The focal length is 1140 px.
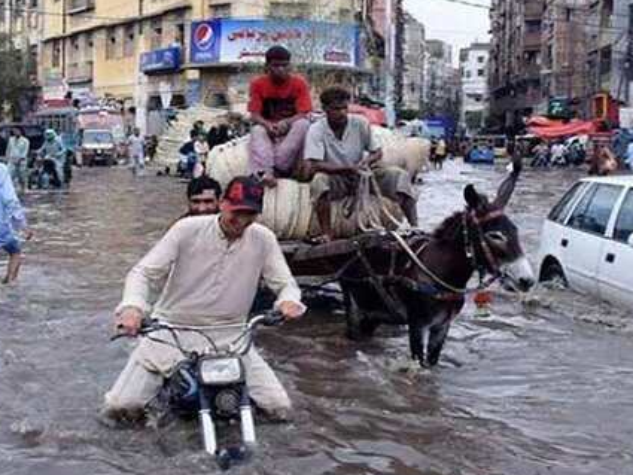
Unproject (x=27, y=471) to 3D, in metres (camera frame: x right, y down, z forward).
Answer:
(-1.52, 1.23, 5.99)

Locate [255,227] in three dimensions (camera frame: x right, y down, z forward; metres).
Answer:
(-0.33, -0.06, 6.11)

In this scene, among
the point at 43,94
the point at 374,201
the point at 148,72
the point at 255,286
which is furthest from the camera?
the point at 43,94

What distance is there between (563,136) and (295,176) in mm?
46882

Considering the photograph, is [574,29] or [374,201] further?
[574,29]

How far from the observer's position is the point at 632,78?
59039mm

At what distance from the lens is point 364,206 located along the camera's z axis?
938cm

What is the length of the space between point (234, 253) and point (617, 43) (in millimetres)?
58256

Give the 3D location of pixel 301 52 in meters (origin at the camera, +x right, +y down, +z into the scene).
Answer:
(-0.59, -7.30, 45.24)

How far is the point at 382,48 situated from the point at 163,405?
59.1m

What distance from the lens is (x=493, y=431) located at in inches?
275

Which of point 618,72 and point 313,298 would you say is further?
point 618,72

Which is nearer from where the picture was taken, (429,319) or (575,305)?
(429,319)

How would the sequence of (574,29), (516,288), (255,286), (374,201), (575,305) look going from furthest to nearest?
(574,29) → (575,305) → (374,201) → (516,288) → (255,286)

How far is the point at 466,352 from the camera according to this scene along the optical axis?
9.60 meters

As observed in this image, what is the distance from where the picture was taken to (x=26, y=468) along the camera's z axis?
19.8 ft

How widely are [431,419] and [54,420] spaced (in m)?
2.33

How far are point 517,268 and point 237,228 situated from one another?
2.26m

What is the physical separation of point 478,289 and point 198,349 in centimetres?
266

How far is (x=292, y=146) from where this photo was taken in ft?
32.0

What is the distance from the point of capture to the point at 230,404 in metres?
5.63

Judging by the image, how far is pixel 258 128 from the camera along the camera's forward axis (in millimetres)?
9832

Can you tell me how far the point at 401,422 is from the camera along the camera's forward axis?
7.17 m
